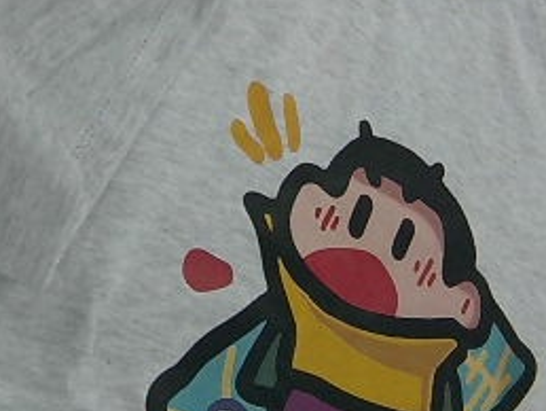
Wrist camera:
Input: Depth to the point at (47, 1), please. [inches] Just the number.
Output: 13
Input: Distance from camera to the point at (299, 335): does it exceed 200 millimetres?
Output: Yes.
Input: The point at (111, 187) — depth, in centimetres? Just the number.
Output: 35
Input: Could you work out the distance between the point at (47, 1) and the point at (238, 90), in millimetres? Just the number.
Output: 88
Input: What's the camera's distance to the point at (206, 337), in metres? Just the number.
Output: 0.37
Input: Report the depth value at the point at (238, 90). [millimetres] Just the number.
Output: 390
